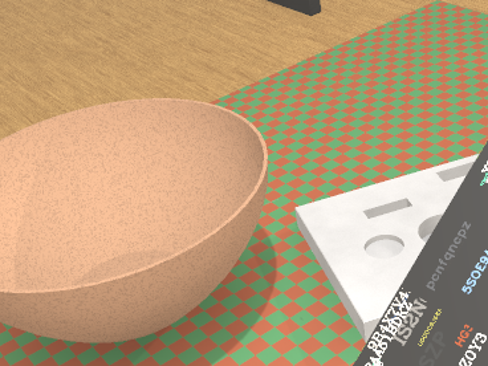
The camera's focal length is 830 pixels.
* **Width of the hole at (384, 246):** 2.3 cm
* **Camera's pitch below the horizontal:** 31°
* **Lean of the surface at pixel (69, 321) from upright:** 23°
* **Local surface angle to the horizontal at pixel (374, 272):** 0°
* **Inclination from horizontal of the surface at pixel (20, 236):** 51°
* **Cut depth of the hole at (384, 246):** 0.4 cm
